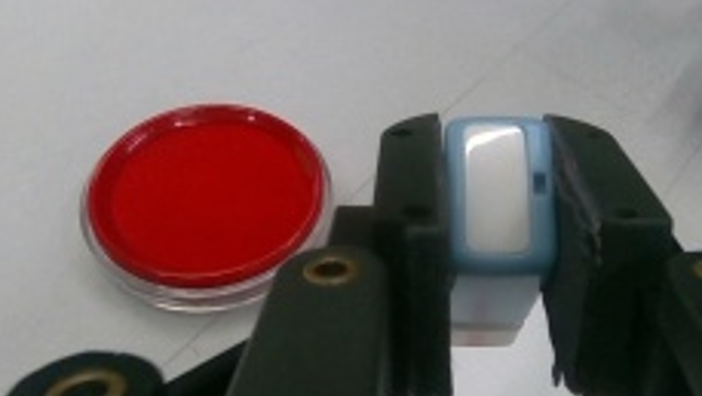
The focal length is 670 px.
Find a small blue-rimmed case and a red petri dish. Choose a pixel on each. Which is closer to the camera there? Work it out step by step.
Small blue-rimmed case: pixel (501, 185), depth ~ 10.2 cm
Red petri dish: pixel (206, 185), depth ~ 22.2 cm
Compare the depths: 10.2 < 22.2
Closer: small blue-rimmed case
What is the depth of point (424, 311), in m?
0.09
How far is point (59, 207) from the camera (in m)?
0.23
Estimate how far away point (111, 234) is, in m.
0.20
